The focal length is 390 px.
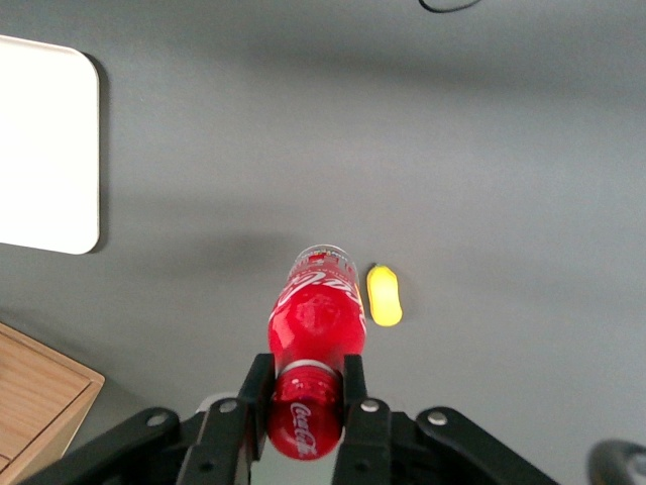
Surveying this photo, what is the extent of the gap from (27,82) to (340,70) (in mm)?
384

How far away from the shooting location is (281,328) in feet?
0.551

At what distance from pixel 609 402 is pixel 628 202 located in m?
0.319

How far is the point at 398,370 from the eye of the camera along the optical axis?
0.587 metres

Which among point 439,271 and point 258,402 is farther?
point 439,271

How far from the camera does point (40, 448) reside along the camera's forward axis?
46.7 cm

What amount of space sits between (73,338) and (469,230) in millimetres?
598

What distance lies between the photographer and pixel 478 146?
493 millimetres

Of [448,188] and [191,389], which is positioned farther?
[191,389]

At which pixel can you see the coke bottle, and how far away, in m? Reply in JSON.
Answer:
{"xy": [315, 321], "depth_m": 0.164}

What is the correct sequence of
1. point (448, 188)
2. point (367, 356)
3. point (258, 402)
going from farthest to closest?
point (367, 356) > point (448, 188) > point (258, 402)

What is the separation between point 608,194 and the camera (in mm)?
510

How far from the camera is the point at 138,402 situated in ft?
1.995

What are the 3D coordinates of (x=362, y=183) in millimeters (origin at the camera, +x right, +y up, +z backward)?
(46, 78, -508)

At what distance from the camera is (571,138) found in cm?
49.0

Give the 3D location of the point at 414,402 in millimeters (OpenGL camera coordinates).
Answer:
(135, -248, -603)

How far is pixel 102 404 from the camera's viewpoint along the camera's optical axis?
2.002ft
